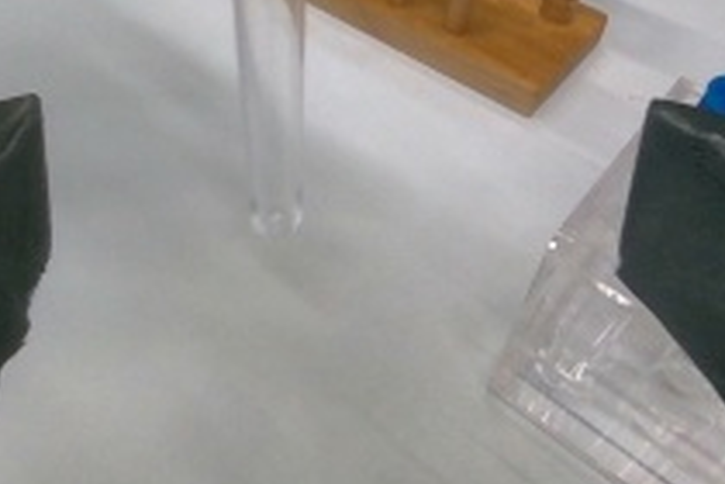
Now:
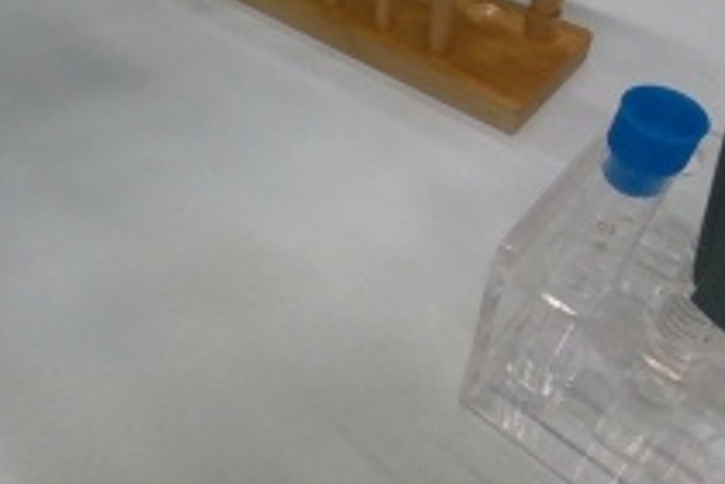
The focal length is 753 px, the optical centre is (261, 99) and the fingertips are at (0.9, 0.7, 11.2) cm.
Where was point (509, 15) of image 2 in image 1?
out of view
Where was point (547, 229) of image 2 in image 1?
[598, 219]
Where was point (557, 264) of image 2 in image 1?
[609, 255]
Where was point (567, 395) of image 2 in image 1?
[596, 382]
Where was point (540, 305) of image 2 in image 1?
[584, 295]
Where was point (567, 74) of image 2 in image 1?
[582, 57]
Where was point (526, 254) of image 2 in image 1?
[580, 243]
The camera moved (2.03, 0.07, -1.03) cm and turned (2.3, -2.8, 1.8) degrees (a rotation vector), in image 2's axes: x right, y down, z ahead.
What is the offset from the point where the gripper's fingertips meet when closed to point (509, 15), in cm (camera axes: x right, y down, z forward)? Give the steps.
Match in image 1: out of view, so can't triangulate
Depth ≈ 34.3 cm
Right of the camera = (x − centre x) × depth ÷ focal length = (509 − 261) × 34.3 ÷ 753 = 11.3 cm
Down from the camera = (y − centre y) × depth ÷ focal length = (15 − 99) × 34.3 ÷ 753 = -3.8 cm
From the fingertips = (right, down, depth) − fingertips = (11.3, -3.8, 34.3) − (0.9, 0.7, 11.2) = (10.4, -4.5, 23.1) cm
Between the fingers? no
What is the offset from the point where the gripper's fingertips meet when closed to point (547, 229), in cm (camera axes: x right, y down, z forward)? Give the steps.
Match in image 1: (598, 219)
Lens distortion: small
With the camera's turn undone = (598, 219) rotated by (-2.3, 2.8, -1.8) degrees = (650, 242)
Disparity in x = 650 − 547 = 103 px
Pixels from centre = 650 − 261 = 389 px
Depth = (focal length × move right − pixels from centre × move ahead) ÷ disparity = (753 × 2.03 − 389 × (-1.03)) ÷ 103 = (1528.59 − (-400.67)) ÷ 103 = 1929.26 ÷ 103 = 18.7 cm
Right of the camera = (x − centre x) × depth ÷ focal length = (547 − 261) × 18.7 ÷ 753 = 7.1 cm
Down from the camera = (y − centre y) × depth ÷ focal length = (229 − 99) × 18.7 ÷ 753 = 3.2 cm
From the fingertips = (right, down, depth) − fingertips = (7.1, 3.2, 18.7) − (0.9, 0.7, 11.2) = (6.2, 2.5, 7.5) cm
Between the fingers? no
